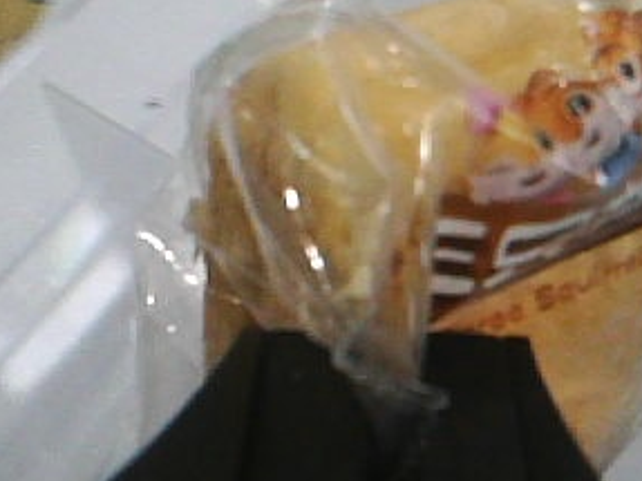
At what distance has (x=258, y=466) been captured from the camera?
93 millimetres

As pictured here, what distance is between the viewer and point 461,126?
11.8cm

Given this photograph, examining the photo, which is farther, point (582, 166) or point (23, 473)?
point (23, 473)

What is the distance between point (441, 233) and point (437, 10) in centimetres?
3.2

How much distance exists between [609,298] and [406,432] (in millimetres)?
47

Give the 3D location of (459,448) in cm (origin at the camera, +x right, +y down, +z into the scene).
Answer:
(1.2, 1.8, 9.5)

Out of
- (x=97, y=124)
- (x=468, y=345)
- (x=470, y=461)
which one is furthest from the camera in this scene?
(x=97, y=124)

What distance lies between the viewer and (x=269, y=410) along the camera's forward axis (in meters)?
0.102

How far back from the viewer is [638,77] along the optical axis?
129 millimetres

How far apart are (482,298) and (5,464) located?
15.09 inches

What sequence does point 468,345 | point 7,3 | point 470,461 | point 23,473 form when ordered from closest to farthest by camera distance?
1. point 470,461
2. point 468,345
3. point 7,3
4. point 23,473

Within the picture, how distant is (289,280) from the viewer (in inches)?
4.59

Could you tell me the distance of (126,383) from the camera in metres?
0.478

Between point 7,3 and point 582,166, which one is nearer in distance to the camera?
point 582,166

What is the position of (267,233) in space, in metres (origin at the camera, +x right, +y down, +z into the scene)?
(-0.006, -0.001, 0.119)

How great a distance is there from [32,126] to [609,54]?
45.6cm

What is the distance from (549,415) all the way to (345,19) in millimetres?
54

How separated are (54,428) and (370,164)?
387mm

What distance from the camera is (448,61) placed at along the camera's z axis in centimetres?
12.5

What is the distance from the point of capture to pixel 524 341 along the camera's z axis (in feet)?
0.379

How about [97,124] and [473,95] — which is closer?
[473,95]

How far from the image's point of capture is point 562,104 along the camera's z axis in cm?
12.4

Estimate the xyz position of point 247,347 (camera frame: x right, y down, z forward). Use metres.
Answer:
(-0.007, 0.011, 0.112)
